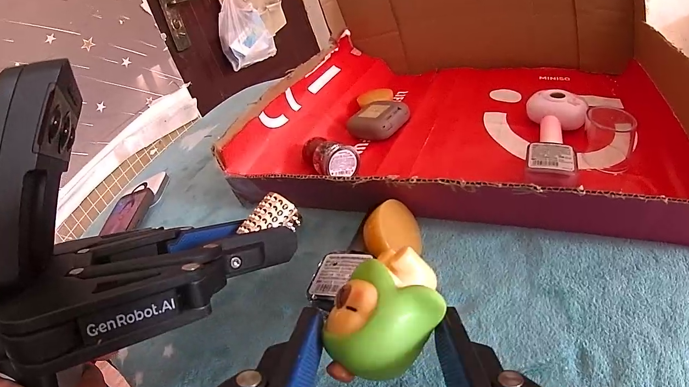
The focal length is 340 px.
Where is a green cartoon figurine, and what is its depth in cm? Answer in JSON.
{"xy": [387, 309], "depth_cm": 10.2}
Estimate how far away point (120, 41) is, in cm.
56.7
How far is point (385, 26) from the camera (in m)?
0.359
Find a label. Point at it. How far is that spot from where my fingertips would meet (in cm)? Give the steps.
Where the fingertips would meet: at (380, 324), depth: about 12.9 cm
Label: at (335, 269), depth: about 17.5 cm
Ahead = object depth - fingertip depth = 17.5 - 12.9 = 4.6 cm
Right of the fingertips: about -2.3 cm
Down from the fingertips: about -1.6 cm
Total distance = sqrt(ahead^2 + right^2 + down^2) = sqrt(4.6^2 + (-2.3)^2 + (-1.6)^2) = 5.4 cm
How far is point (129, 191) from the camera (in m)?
0.402
